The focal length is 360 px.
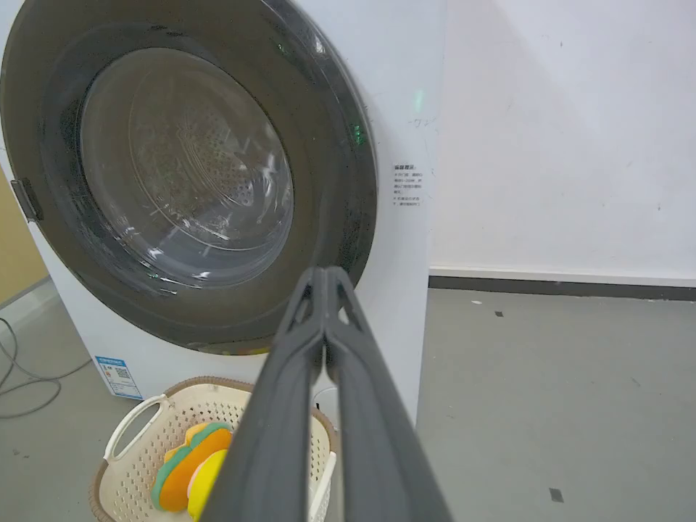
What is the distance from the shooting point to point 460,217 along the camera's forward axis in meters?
0.936

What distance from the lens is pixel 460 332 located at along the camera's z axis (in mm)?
908

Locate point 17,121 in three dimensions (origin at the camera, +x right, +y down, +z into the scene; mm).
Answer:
(-416, -176, 400)

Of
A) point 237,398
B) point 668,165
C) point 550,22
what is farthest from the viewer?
point 668,165

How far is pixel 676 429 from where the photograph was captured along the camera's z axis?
25.73 inches

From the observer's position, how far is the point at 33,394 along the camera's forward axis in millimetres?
753

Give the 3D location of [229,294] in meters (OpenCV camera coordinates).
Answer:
(-0.164, 0.047, 0.483)

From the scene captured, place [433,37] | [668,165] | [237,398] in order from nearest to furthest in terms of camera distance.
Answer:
[433,37], [237,398], [668,165]

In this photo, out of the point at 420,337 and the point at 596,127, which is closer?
the point at 420,337

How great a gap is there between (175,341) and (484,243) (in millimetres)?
778

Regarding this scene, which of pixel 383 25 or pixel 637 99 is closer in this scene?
pixel 383 25

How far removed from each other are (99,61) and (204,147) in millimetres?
145

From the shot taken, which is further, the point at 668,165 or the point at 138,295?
the point at 668,165

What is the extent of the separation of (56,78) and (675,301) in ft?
4.511

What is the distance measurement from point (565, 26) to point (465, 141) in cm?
27.7

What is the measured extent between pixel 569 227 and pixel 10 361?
4.870 ft

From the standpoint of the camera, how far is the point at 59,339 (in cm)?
92.6

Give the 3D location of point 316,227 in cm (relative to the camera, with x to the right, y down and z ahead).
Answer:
(-3.6, -3.8, 40.1)

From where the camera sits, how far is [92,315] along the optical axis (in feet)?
1.923

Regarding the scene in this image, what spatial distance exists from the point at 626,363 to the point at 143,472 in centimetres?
95.6

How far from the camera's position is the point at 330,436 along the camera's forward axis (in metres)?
0.487

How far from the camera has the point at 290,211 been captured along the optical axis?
17.66 inches

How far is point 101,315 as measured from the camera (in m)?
0.582
